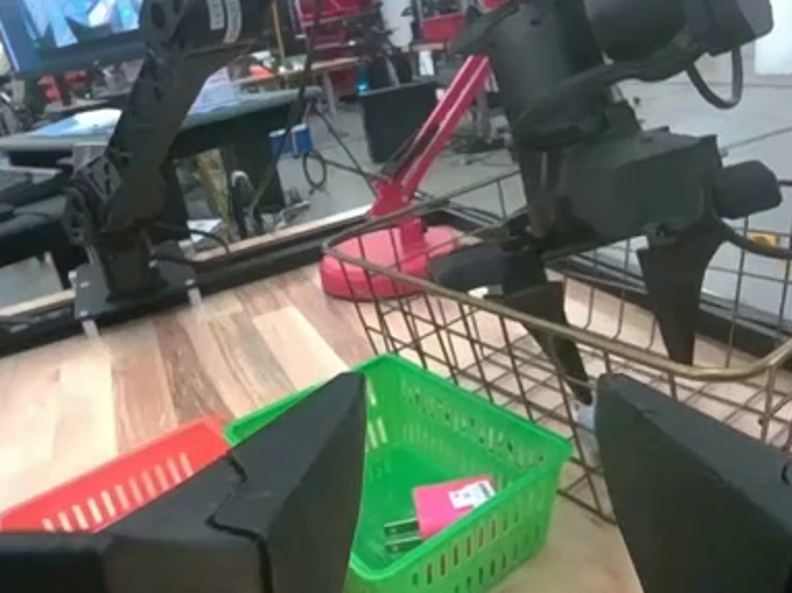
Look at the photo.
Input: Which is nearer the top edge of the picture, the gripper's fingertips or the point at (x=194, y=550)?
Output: The gripper's fingertips
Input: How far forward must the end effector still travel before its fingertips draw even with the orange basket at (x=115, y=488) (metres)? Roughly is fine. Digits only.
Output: 0.19
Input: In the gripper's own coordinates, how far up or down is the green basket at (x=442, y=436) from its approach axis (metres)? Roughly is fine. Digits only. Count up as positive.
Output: -0.16
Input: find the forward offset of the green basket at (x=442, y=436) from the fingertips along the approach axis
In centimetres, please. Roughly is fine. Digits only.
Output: 23
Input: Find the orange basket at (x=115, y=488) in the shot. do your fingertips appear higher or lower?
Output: Higher
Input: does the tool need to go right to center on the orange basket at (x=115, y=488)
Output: No
